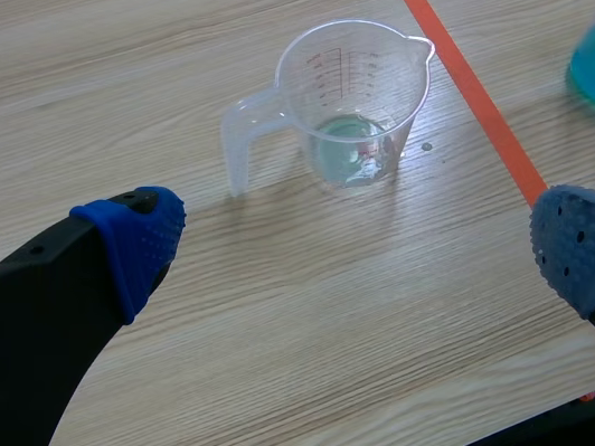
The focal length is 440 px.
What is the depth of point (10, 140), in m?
0.36
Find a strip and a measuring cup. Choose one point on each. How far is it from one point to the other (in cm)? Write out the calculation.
Strip: at (529, 182), depth ~ 32.4 cm
Measuring cup: at (350, 85), depth ~ 32.9 cm
Gap in the image plane ~ 15.1 cm
Depth gap = 32.9 - 32.4 = 0.5 cm
Distance = sqrt(gap in the image plane**2 + depth gap**2) = sqrt(15.1**2 + 0.5**2) = 15.1 cm
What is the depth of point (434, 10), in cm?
40.1
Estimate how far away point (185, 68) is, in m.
0.38
